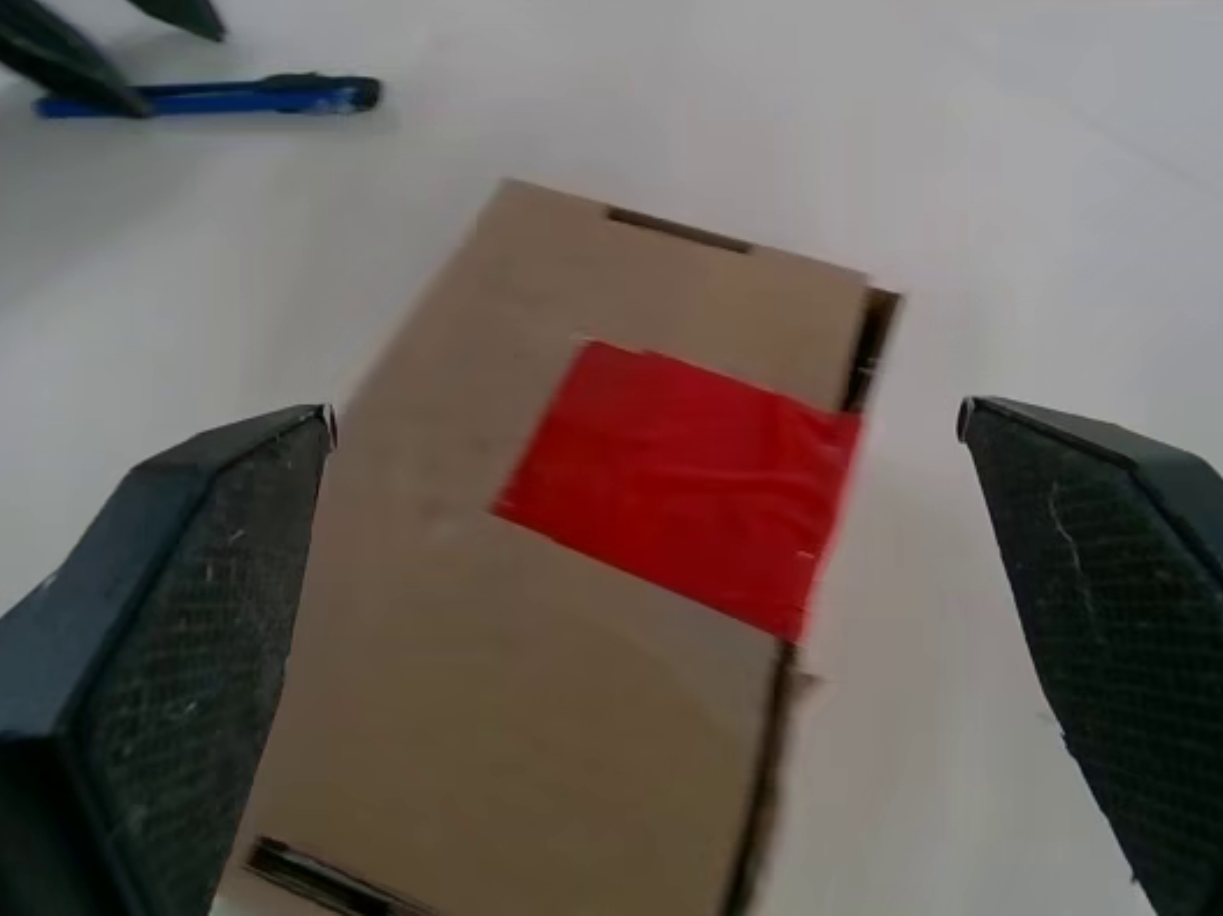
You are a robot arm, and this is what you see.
What does the tape measure across?
55mm.
What's nearer the camera in this picture, the carton or the tape?
The carton.
